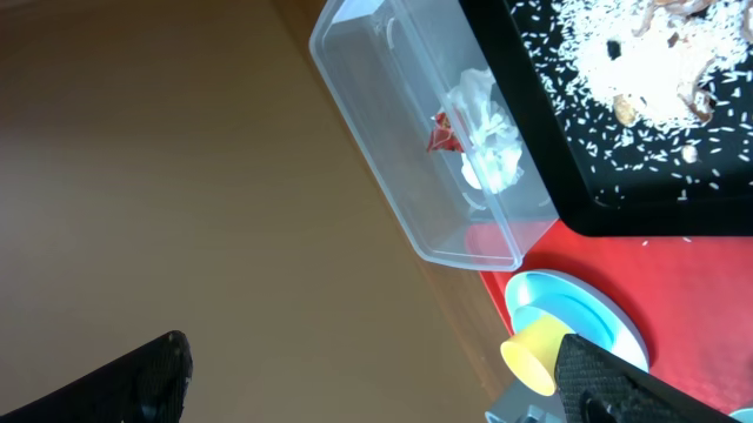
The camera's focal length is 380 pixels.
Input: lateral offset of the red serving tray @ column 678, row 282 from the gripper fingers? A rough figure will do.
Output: 11 in to the right, roughly.
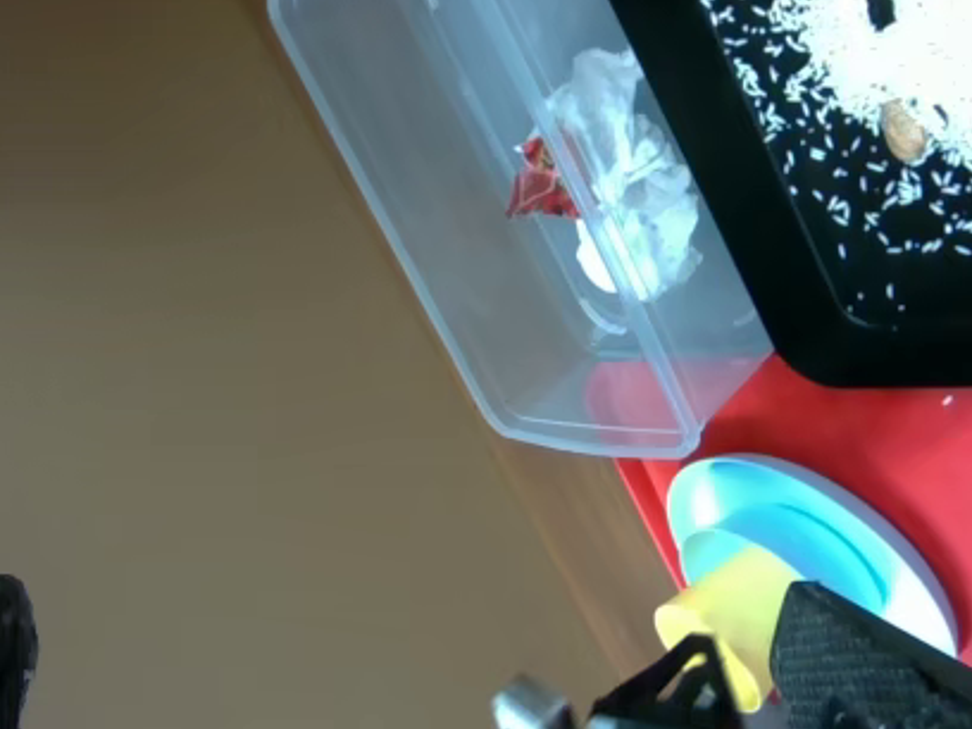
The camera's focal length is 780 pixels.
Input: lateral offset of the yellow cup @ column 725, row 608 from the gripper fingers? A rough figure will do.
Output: 7 in to the right, roughly.
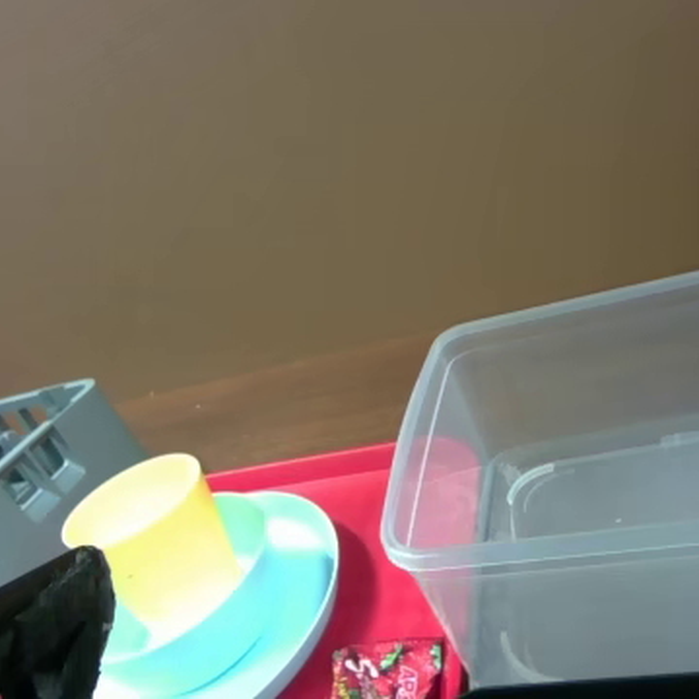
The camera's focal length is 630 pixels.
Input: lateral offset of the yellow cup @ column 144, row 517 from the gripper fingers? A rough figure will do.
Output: 6 in to the left, roughly.
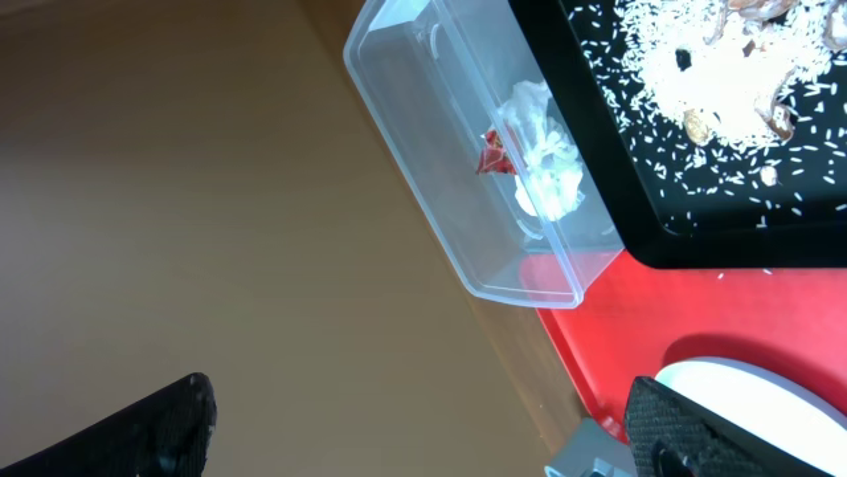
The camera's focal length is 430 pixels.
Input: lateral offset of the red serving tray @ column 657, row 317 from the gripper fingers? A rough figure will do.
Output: 9 in to the right, roughly.
